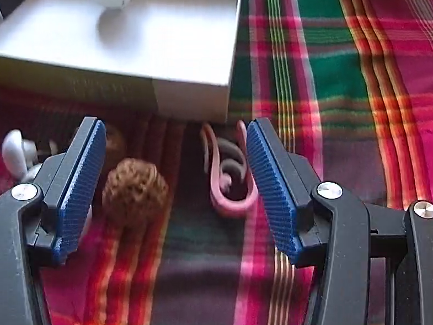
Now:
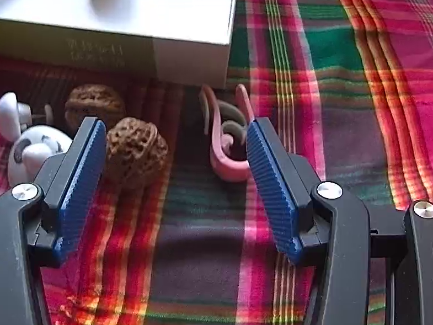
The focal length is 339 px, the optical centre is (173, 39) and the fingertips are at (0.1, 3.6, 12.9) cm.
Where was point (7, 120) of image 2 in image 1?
[13, 157]
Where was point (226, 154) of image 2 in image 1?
[224, 194]
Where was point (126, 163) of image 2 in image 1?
[127, 204]
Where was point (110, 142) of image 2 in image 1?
[111, 185]
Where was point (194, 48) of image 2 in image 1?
[194, 88]
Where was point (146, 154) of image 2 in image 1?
[146, 195]
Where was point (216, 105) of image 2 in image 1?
[215, 144]
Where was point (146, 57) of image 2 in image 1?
[148, 94]
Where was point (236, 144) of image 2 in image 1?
[235, 183]
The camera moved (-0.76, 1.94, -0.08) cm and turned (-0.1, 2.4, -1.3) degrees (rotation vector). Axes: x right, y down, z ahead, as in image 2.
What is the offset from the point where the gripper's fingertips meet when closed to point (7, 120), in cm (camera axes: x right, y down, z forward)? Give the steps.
Match in image 1: (13, 157)
Lens distortion: too large to triangulate
Depth by eye ≈ 15.2 cm
Right of the camera ≈ -8.3 cm
Down from the camera ≈ 4.0 cm
From the fingertips = (right, down, depth) - fingertips = (-8.3, 4.0, 15.2) - (0.1, 3.6, 12.9) = (-8.4, 0.4, 2.3) cm
Would the fingertips close on that exact spot? no
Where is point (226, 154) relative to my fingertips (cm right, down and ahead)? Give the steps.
Match in image 1: (224, 194)
Lens distortion: too large to triangulate
Depth by eye ≈ 14.8 cm
Right of the camera ≈ 2.4 cm
Down from the camera ≈ 5.3 cm
From the fingertips = (right, down, depth) - fingertips = (2.4, 5.3, 14.8) - (0.1, 3.6, 12.9) = (2.3, 1.7, 1.9) cm
Would the fingertips close on that exact spot? no
